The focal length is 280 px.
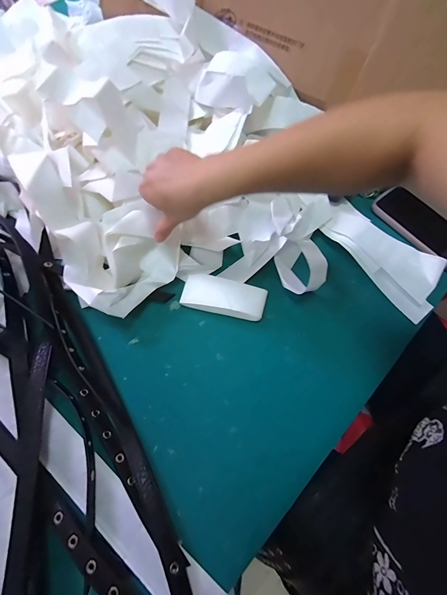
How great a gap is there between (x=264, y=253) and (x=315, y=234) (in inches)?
3.79

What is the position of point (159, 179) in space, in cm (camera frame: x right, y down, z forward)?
(-7.3, -13.4, 31.6)

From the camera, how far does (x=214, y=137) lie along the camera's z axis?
44.3 cm

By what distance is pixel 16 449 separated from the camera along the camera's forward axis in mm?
320

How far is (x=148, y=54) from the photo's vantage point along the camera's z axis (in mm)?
461

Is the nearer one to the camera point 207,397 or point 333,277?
point 207,397

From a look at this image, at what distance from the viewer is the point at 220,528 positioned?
0.309 meters

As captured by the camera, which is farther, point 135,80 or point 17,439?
point 135,80

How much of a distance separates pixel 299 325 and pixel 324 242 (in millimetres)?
146

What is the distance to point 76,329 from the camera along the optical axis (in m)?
0.389

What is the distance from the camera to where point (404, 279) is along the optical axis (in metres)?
0.417

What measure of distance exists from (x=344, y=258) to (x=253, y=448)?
30.0cm

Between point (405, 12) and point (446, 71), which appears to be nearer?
point (405, 12)

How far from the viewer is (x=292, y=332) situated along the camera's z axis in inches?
15.62

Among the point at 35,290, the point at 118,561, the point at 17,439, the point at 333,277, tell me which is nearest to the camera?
the point at 118,561

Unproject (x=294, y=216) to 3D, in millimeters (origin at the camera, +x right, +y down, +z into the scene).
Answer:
(108, -123, 426)

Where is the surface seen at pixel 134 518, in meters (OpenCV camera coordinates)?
(-0.094, 0.235, 0.297)

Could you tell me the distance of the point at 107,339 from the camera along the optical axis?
0.386m

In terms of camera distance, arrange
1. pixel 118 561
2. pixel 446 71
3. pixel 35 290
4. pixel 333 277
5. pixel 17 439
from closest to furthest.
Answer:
pixel 118 561 → pixel 17 439 → pixel 35 290 → pixel 333 277 → pixel 446 71

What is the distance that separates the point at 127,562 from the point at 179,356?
21.6cm

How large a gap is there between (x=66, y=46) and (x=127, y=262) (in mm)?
374

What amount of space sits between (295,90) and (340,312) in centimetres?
38.0

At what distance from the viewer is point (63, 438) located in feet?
1.091
